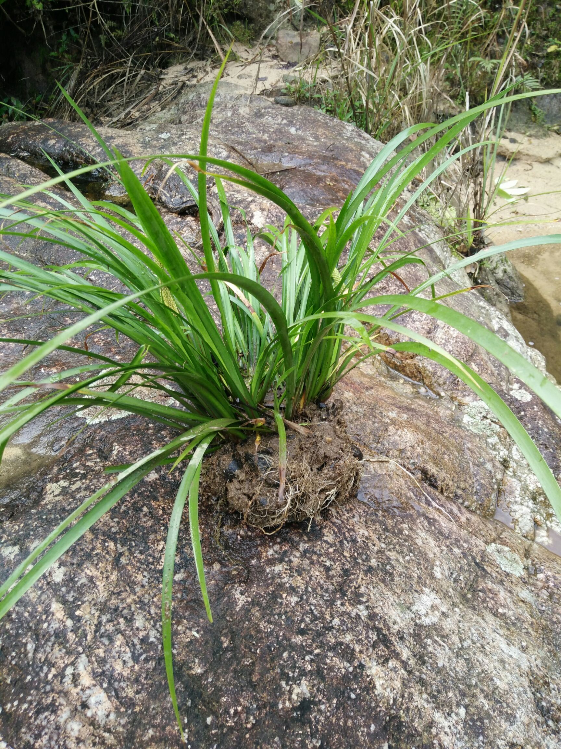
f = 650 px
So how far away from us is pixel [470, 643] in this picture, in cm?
54.0 centimetres.
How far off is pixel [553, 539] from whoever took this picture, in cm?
73.5 centimetres.
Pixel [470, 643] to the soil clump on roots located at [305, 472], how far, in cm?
19.8 centimetres.
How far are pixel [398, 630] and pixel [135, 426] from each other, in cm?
31.8 centimetres.
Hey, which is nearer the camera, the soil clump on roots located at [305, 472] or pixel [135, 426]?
The soil clump on roots located at [305, 472].
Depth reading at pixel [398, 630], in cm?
52.6 centimetres.
